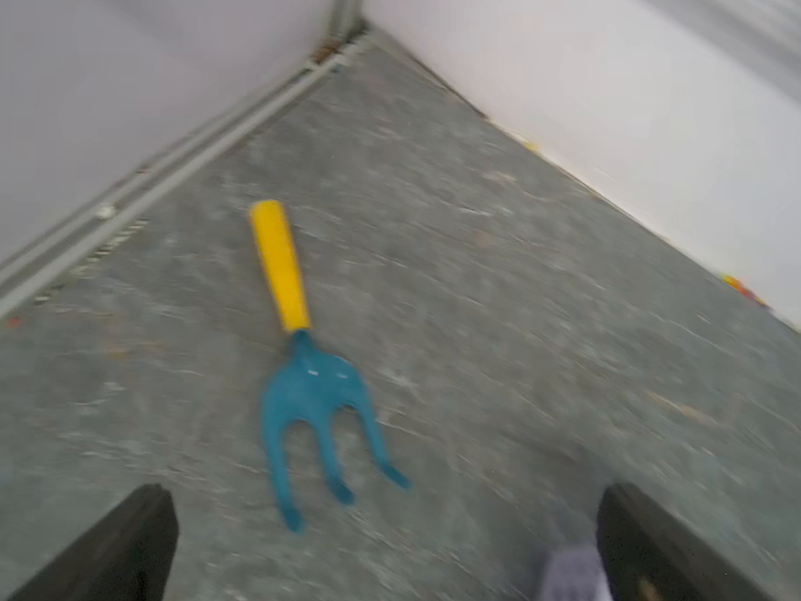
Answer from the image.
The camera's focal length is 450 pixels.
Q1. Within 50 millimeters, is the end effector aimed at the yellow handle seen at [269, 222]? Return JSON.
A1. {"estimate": false}

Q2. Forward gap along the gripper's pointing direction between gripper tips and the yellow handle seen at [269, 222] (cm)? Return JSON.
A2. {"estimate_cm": 24.9}

